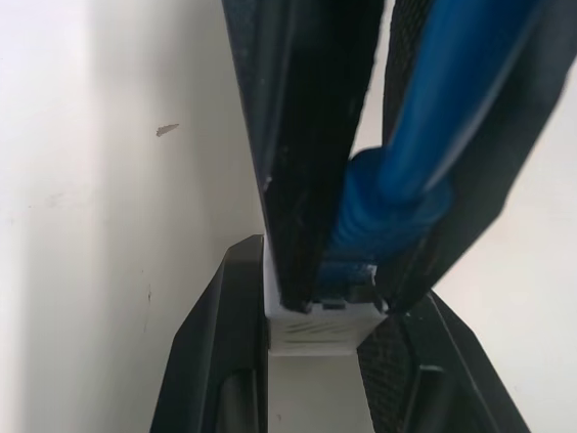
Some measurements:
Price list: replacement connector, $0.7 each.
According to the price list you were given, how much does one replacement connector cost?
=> $0.7 each
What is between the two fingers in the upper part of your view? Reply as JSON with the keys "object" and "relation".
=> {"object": "blue cable", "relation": "between the fingers"}
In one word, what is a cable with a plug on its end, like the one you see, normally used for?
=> Connecting
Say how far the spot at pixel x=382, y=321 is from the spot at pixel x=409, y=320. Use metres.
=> approx 0.005 meters
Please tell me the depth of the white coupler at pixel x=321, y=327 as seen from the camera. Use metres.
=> About 0.069 meters from the camera.
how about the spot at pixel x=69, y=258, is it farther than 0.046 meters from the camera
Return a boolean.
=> True
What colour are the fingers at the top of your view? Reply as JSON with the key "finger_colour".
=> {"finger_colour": "black"}
